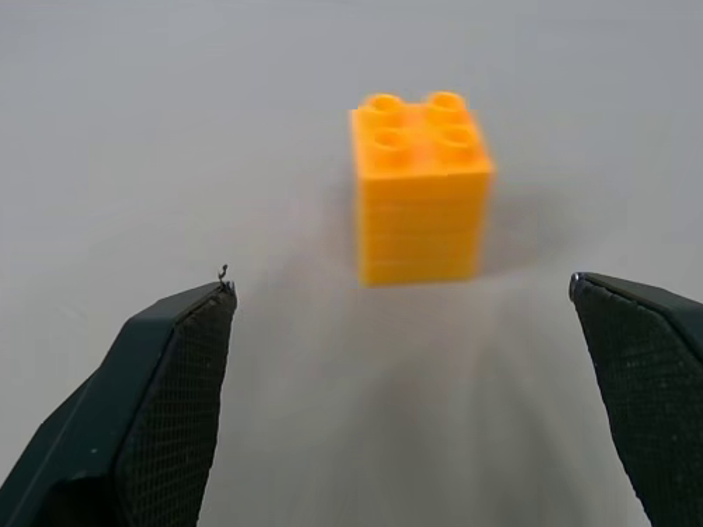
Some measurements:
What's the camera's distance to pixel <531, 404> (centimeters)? 12.1 cm
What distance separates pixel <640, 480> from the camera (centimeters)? 7.8 cm
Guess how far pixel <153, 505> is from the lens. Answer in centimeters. 6.4 cm
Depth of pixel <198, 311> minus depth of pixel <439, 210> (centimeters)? -4.6 cm
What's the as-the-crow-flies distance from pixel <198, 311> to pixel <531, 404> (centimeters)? 7.8 cm
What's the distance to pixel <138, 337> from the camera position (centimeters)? 7.2 cm
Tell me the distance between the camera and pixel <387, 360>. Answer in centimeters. 13.2 cm
